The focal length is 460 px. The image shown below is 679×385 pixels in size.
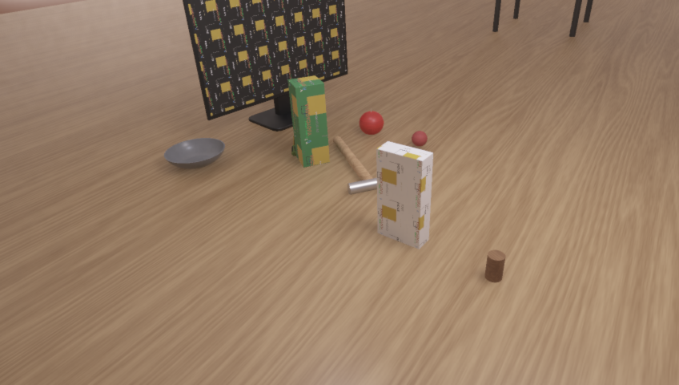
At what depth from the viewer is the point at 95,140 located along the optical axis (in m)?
1.447

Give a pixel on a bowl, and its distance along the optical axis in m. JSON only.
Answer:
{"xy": [194, 152], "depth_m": 1.307}

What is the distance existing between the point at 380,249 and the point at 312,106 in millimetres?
429

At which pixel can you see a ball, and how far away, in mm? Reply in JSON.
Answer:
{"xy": [419, 138], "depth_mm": 1253}

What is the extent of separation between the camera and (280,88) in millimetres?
1475

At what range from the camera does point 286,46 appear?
4.712ft

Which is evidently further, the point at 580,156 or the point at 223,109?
the point at 223,109

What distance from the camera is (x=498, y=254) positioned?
0.781 m

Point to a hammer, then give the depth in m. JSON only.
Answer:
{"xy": [358, 168], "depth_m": 1.135}

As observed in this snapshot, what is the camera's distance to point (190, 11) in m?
1.191

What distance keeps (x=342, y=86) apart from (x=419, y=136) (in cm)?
63.3

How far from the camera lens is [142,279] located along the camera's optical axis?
85.0 centimetres

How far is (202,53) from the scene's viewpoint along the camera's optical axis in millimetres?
1253

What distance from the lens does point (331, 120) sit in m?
1.484

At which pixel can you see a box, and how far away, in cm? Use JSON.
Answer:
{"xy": [403, 193], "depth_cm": 84.6}

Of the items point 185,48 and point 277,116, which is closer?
point 277,116

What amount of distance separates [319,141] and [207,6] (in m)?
0.467

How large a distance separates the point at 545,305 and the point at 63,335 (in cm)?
77.1

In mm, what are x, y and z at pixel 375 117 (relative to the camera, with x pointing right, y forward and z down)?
(104, 1328, -215)

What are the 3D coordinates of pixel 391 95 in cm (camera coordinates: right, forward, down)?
(18.6, 167.0, -35.1)

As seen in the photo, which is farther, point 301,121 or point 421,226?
point 301,121
